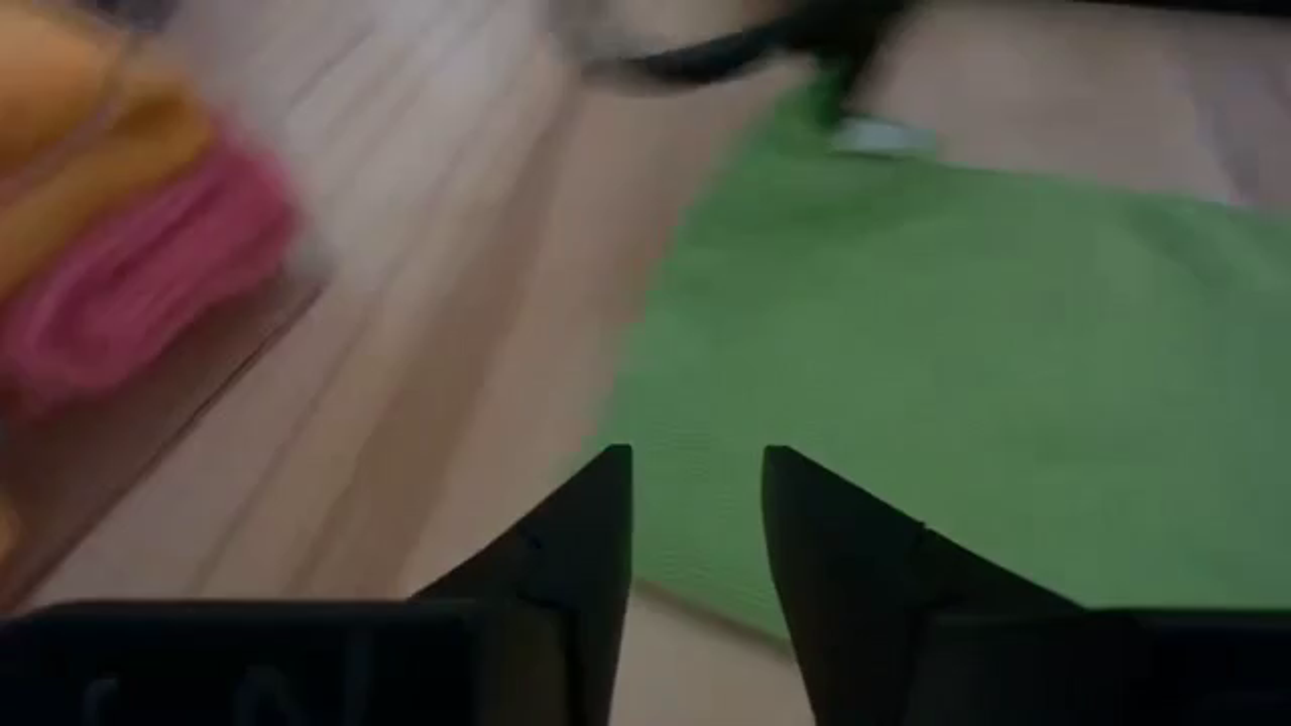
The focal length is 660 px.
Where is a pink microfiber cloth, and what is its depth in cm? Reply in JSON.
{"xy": [190, 249], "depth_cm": 17.5}
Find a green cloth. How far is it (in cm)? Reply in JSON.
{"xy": [1001, 335], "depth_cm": 20.6}
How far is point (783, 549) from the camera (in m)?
0.096
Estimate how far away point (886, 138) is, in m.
0.267
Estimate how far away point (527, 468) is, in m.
0.179
